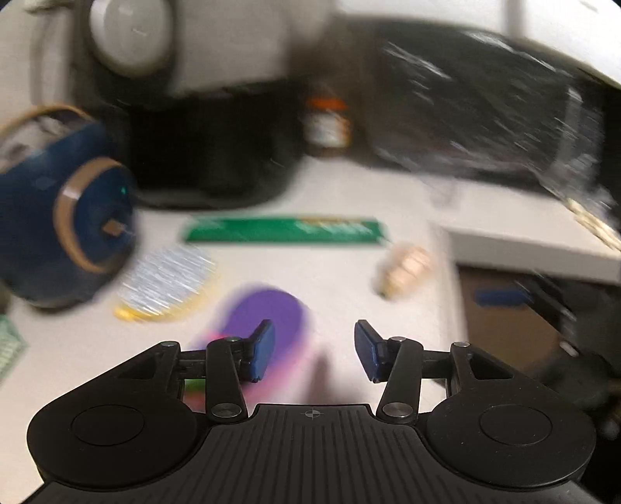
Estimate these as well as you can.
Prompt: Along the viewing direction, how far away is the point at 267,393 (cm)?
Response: I'd estimate 18.9 cm.

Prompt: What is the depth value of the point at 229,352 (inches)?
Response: Close to 3.7 in.

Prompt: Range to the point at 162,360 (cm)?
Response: Roughly 7.5 cm from the viewpoint.

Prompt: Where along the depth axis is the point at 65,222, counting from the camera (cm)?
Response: It's about 18.7 cm away.

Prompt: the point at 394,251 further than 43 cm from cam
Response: No

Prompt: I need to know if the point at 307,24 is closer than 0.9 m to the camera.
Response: Yes

